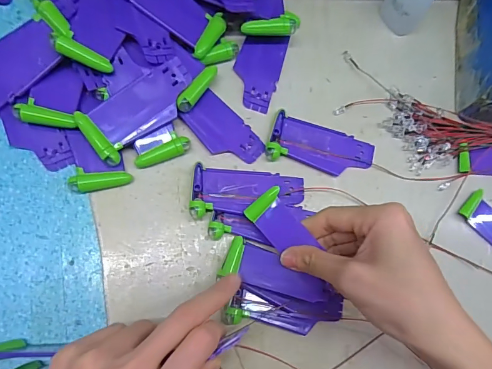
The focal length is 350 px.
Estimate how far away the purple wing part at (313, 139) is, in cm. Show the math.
Edge pixels: (271, 130), (370, 167)
Real size ≈ 8.7 cm
Apparent size = √((370 - 271)² + (167 - 130)²) = 106 px
Distance from the camera = focal length · real size / apparent size = 350 · 8.7 / 106 = 28.7 cm
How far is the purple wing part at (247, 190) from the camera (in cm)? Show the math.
Edge pixels: (192, 186), (303, 200)
Real size ≈ 8.9 cm
Apparent size = √((303 - 192)² + (200 - 186)²) = 112 px
Distance from the camera = focal length · real size / apparent size = 350 · 8.9 / 112 = 27.8 cm
